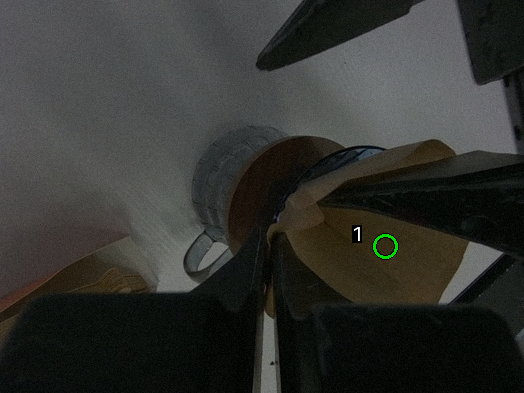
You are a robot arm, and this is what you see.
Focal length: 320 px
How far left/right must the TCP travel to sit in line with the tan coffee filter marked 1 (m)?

0.061 m to the right

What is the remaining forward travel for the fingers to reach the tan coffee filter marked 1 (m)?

about 0.006 m

